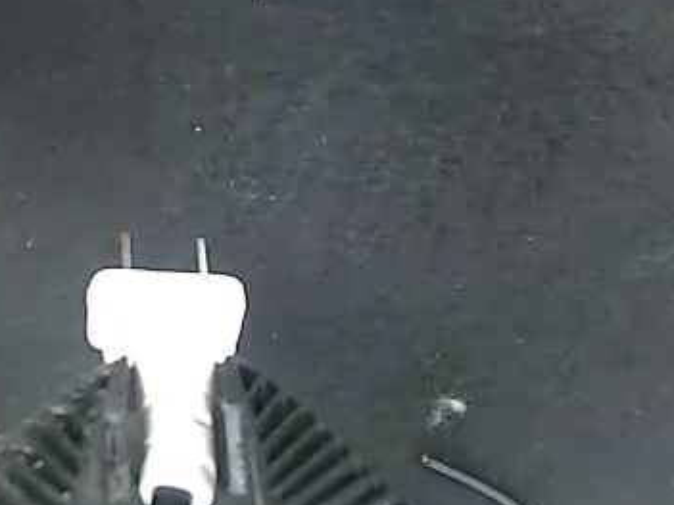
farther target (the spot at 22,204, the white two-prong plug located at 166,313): The spot at 22,204
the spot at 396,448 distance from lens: 26.3 cm
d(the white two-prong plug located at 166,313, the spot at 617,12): 14.9 cm
